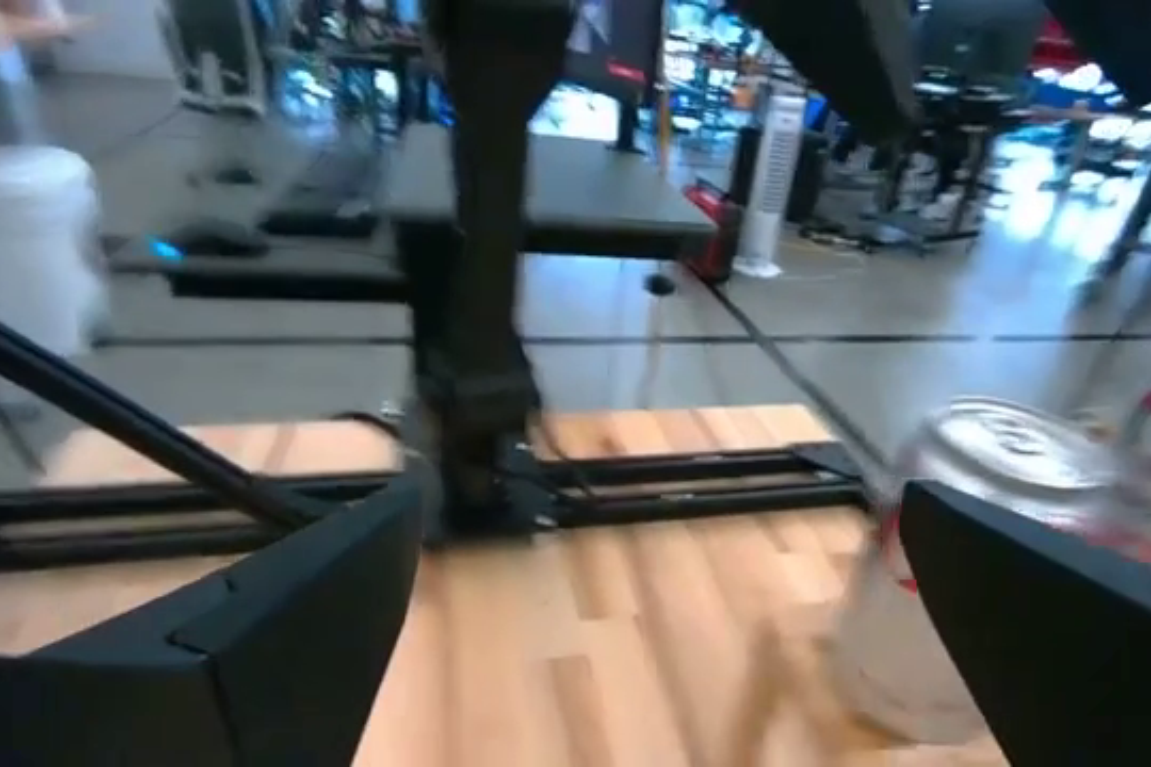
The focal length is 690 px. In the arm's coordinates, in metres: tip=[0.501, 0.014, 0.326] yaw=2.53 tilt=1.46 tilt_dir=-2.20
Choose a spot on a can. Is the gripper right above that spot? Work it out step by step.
Can: at (1015, 457)
Going straight down, the gripper lands: below the picture
Error right in the picture ≈ 0.127 m
Error up in the picture ≈ 0.099 m
Picture right, in the arm's axes = (cos(yaw), sin(yaw)) = (cos(2.53), sin(2.53)) = (-0.819, 0.574)
Picture up, in the arm's axes = (-sin(yaw), cos(yaw)) = (-0.574, -0.819)
Move = error right × picture right + error up × picture up = 0.127 × (-0.819, 0.574) + 0.099 × (-0.574, -0.819) = (-0.161, -0.008) m
New position = tip + move = (0.501, 0.014) + (-0.161, -0.008) = (0.340, 0.006) m
Length of the move = √((-0.161)² + (-0.008)²) = 0.161 m
Lined up (within 0.02 m)? 0.161 ≥ 0.02, so no
